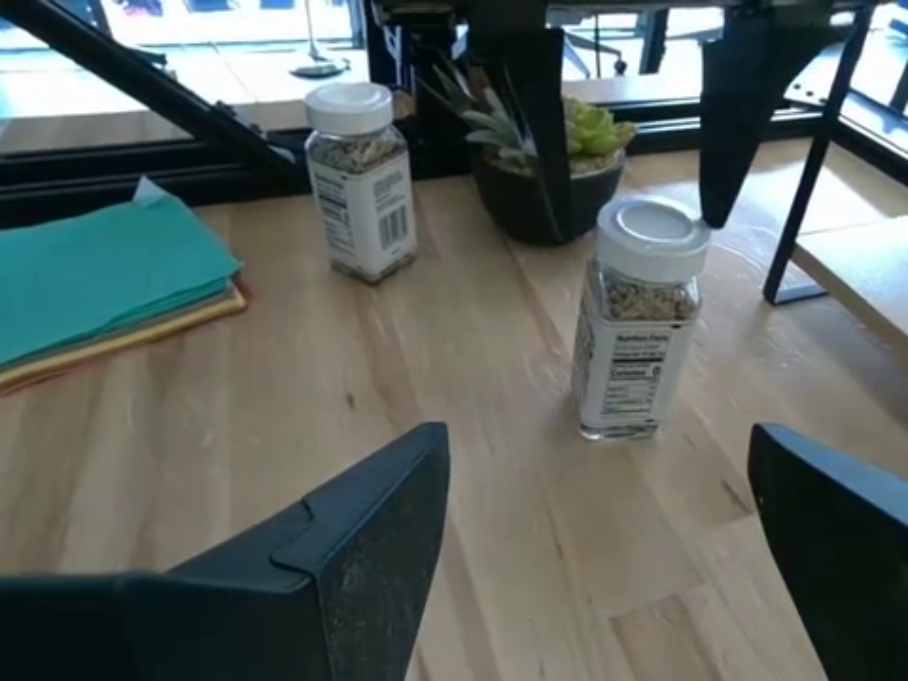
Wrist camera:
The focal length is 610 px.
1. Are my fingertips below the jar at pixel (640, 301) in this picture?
Yes.
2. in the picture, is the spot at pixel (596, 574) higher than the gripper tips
No.
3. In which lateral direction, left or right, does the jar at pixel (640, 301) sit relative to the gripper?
Right, judging by the image.
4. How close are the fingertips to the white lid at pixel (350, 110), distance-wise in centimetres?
The gap is 26.3 cm.
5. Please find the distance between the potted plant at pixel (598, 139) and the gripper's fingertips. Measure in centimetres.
The potted plant at pixel (598, 139) is 30.4 cm away.
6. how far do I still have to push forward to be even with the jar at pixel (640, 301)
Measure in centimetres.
The jar at pixel (640, 301) is 13.3 cm ahead.
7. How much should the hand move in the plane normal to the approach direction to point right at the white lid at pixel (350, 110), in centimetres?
The in-plane displacement from the gripper axis to the white lid at pixel (350, 110) amounts to 10.9 cm to the left and 5.7 cm up.
